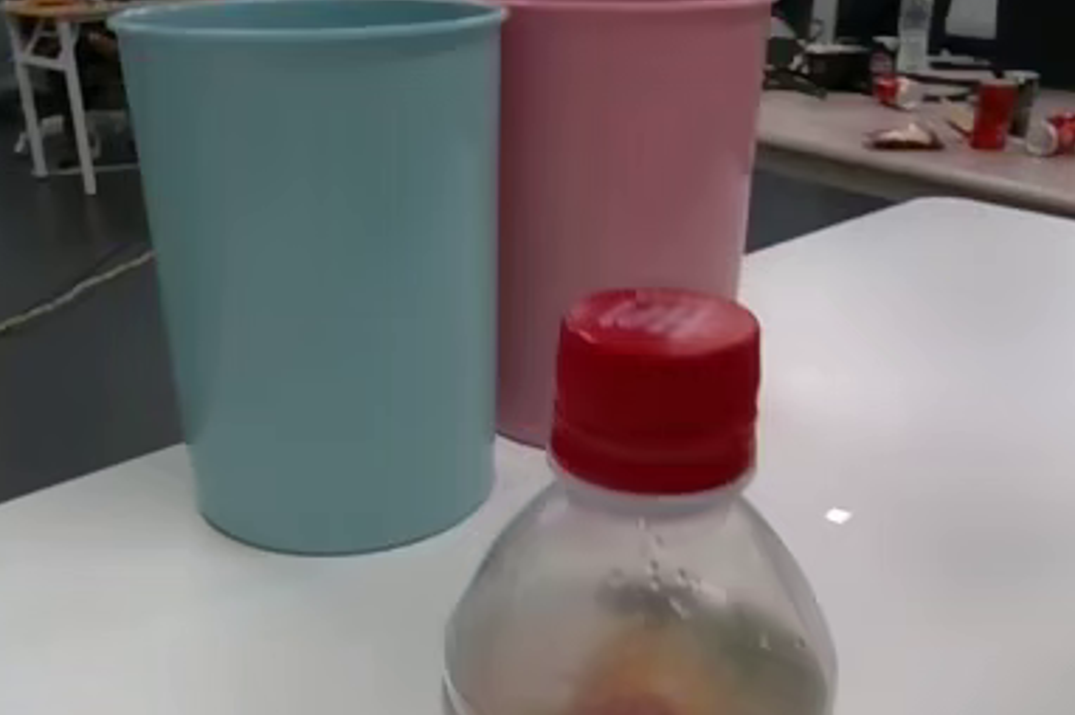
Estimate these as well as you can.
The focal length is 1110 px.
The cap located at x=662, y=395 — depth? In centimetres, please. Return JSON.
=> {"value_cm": 15.5}
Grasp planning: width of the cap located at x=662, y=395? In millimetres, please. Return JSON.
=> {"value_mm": 29}
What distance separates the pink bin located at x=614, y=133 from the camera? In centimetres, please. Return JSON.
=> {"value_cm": 50.2}
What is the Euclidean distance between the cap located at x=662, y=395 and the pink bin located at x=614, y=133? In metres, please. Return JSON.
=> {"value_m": 0.378}
